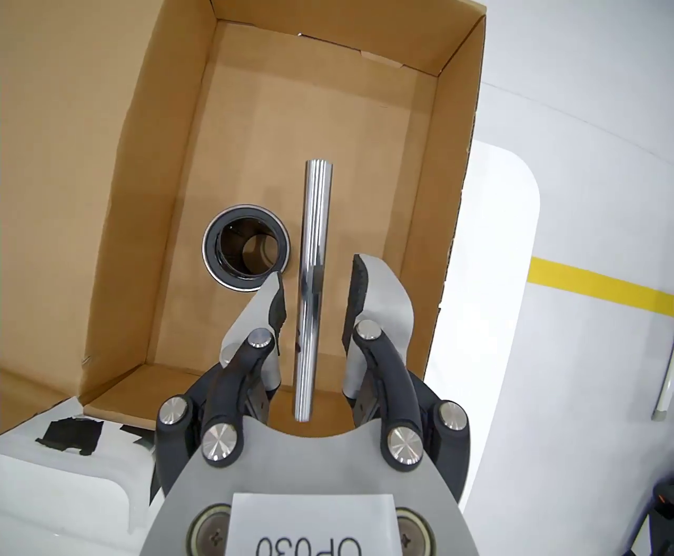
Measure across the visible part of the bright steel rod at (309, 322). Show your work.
Actual span ≈ 13.9 cm
Edge pixels: (303, 422), (319, 159)
Apparent span = √((319 - 303)² + (422 - 159)²) = 263 px
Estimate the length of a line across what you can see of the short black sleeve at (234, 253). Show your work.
Actual span ≈ 5.0 cm
Edge pixels: (209, 272), (280, 221)
Apparent span = √((280 - 209)² + (272 - 221)²) = 87 px
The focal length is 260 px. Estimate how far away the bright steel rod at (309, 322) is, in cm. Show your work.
Distance from the camera = focal length × actual span / apparent span = 260 × 13.9 / 263 = 13.7 cm
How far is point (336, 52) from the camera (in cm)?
21.0
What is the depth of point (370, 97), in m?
0.215
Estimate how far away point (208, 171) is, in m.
0.209
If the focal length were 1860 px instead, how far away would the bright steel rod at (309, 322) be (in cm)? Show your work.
Distance from the camera = focal length × actual span / apparent span = 1860 × 13.9 / 263 = 98.3 cm
